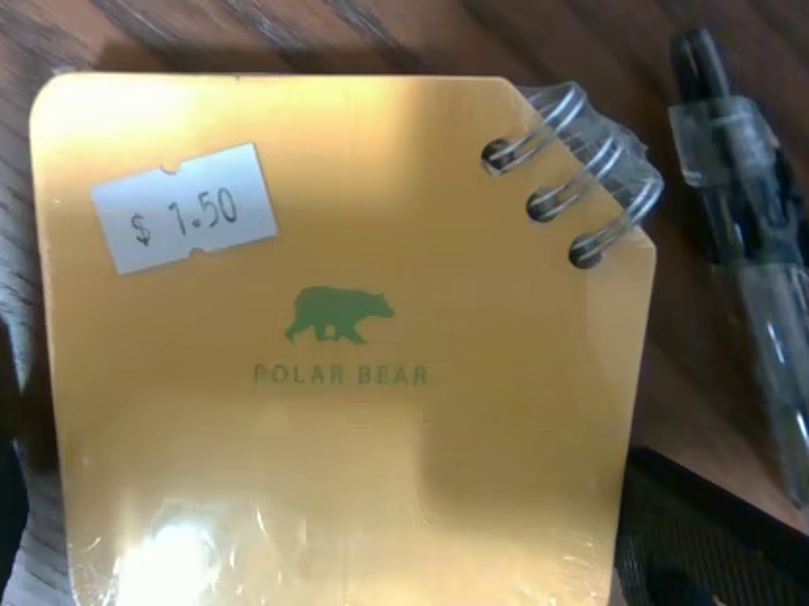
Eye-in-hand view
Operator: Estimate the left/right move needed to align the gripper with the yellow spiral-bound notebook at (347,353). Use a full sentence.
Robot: Compared with the fingertips, the yellow spiral-bound notebook at (347,353) sits off to the side by 0.6 centimeters right.
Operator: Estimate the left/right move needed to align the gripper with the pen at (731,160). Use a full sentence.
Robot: Compared with the fingertips, the pen at (731,160) sits off to the side by 5.8 centimeters right.
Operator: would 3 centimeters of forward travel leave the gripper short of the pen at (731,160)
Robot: Nope.
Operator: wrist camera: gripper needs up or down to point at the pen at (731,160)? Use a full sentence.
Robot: In the camera picture, the jaws need to travel toward the pen at (731,160) by going up.
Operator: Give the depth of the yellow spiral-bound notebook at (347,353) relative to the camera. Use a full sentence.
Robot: From where the picture was taken, the yellow spiral-bound notebook at (347,353) is about 8.4 centimeters away.
